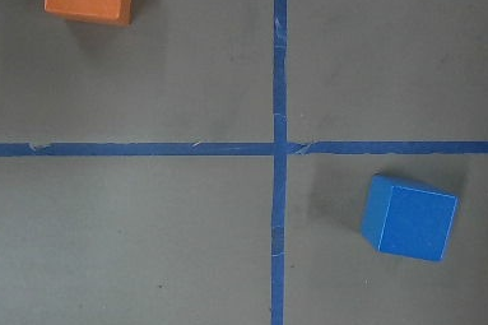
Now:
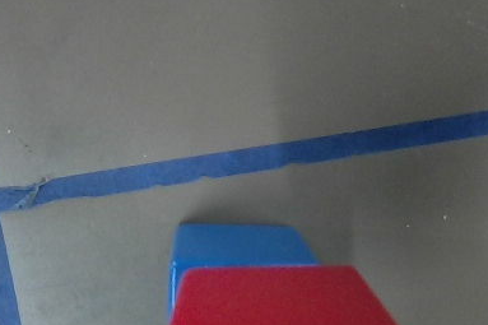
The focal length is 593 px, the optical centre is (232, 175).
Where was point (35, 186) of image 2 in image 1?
[308, 144]
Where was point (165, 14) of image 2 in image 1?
[389, 69]
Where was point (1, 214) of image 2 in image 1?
[288, 155]
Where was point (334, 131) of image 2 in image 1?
[460, 140]
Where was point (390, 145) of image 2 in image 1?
[487, 151]
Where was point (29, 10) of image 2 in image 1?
[324, 57]
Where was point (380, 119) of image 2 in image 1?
[484, 137]
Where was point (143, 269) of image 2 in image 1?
[352, 195]
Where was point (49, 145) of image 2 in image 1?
[319, 125]
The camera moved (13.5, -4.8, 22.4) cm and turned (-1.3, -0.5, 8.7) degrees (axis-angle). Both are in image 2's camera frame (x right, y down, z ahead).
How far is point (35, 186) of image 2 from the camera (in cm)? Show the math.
Same point in image 1: (308, 144)
Lens distortion: small
With the camera's turn undone = (308, 144) rotated by (1.3, 0.5, -8.7) degrees = (307, 119)
Parallax in x = 307 − 35 = 272 px
Pixels from centre = 307 − 232 = 75 px
Depth = (focal length × move right − pixels from centre × move ahead) ÷ parallax = (593 × 13.5 − 75 × 22.4) ÷ 272 = (8005.5 − 1680) ÷ 272 = 6325.5 ÷ 272 = 23.3 cm
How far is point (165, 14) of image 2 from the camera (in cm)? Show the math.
Same point in image 1: (389, 69)
Lens distortion: small
With the camera's turn undone = (389, 69) rotated by (1.3, 0.5, -8.7) degrees = (376, 32)
Parallax in x = 376 − 165 = 211 px
Pixels from centre = 376 − 232 = 144 px
Depth = (focal length × move right − pixels from centre × move ahead) ÷ parallax = (593 × 13.5 − 144 × 22.4) ÷ 211 = (8005.5 − 3225.6) ÷ 211 = 4779.9 ÷ 211 = 22.7 cm
